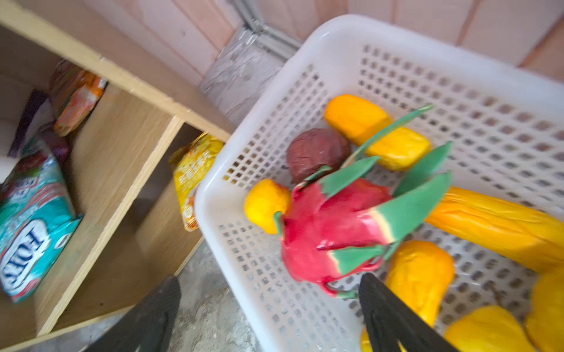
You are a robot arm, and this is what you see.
**Determine the axial distance between the fingertips and the yellow toy fruit at (269, 197). No need to be exact.**
That'd be 14 cm.

**What advance is still needed to bring the fingertips level with the basket at (500, 108)? No need to be exact.**
About 8 cm.

**If the gripper were to line up with the long yellow fruit at (476, 219), would it shift left or right?**
That's right.

**how far do I still have to push forward to be even with the long yellow fruit at (476, 219)
No need to be exact.**
Close to 7 cm.

**Shift the hand to face the basket at (500, 108): how much over and up or down? No need to be exact.**
Approximately 17 cm right and 6 cm up.

**Is the gripper pointing at the yellow toy fruit at (269, 197) tightly enough, meaning within 3 cm? Yes or no?**
No.

